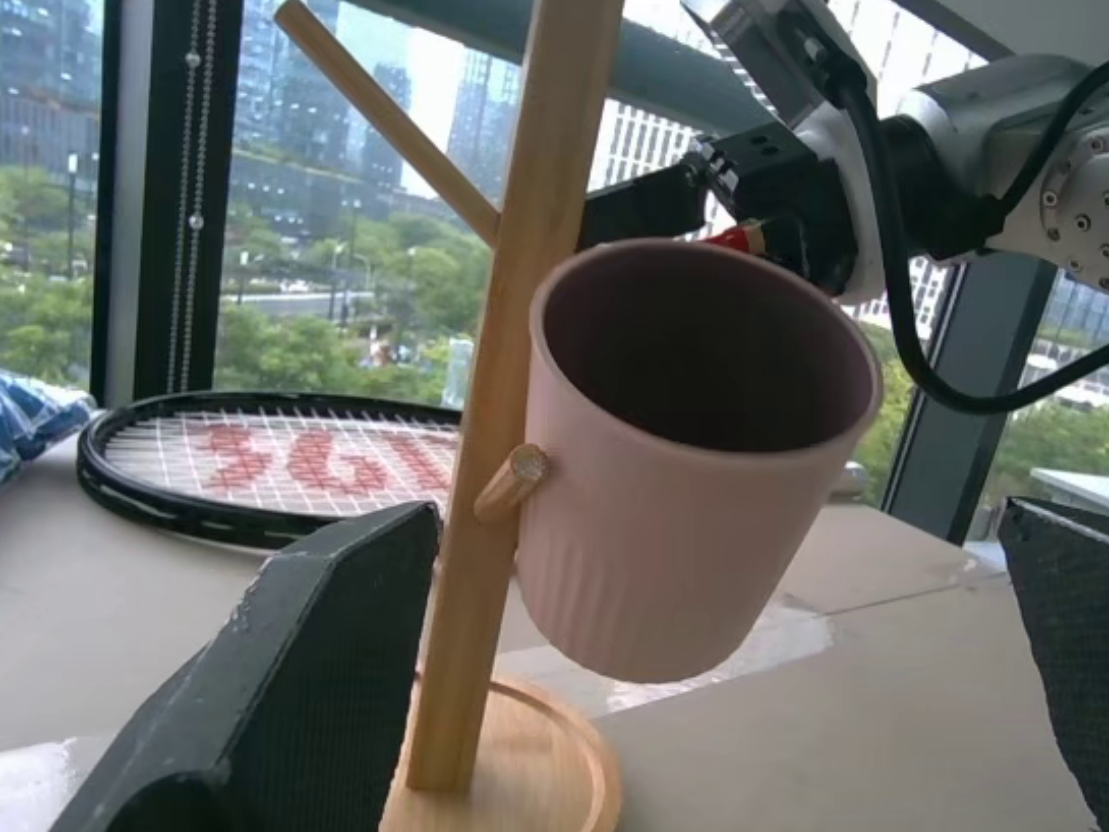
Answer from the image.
distance from camera to the mug: 0.14 meters.
width of the mug: 0.06 meters.
the mug overall length: 0.10 meters.
